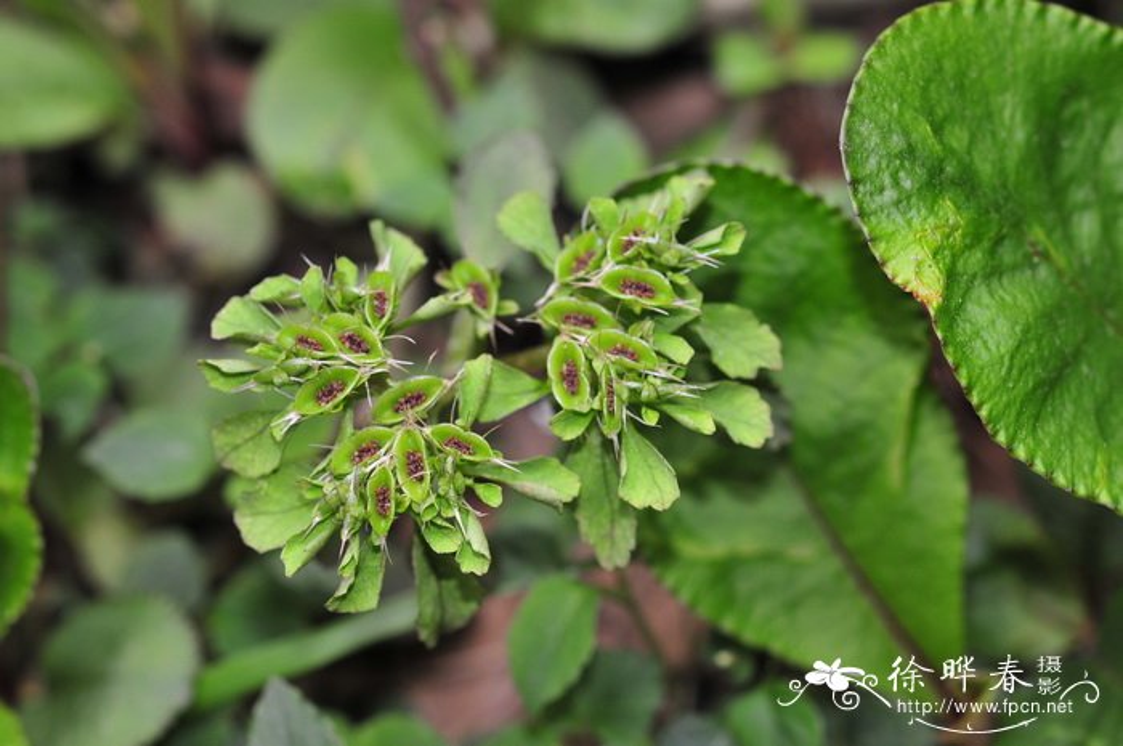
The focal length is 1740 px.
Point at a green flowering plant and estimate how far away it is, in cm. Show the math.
Position in the image: (437, 419)
Edges: (230, 467), (750, 313)
Span in pixels = √((750 - 230)² + (467 - 313)²) = 542 px
Physical span ≈ 3.9 cm
Depth = focal length · physical span / span in pixels = 1740 · 3.9 / 542 = 12.5 cm
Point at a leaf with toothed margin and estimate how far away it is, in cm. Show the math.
Position in the image: (831, 464)
Edges: (798, 190), (841, 656)
Span in pixels = √((841 - 798)² + (656 - 190)²) = 468 px
Physical span ≈ 4.1 cm
Depth = focal length · physical span / span in pixels = 1740 · 4.1 / 468 = 15.2 cm
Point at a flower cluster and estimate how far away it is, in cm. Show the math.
Position in the image: (629, 310)
Edges: (578, 435), (671, 178)
Span in pixels = √((671 - 578)² + (435 - 178)²) = 273 px
Physical span ≈ 2.0 cm
Depth = focal length · physical span / span in pixels = 1740 · 2.0 / 273 = 12.7 cm
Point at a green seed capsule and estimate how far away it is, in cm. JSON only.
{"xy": [578, 315], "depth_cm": 12.7}
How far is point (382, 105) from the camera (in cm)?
19.8
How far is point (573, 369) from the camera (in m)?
0.125
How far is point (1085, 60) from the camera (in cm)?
13.9
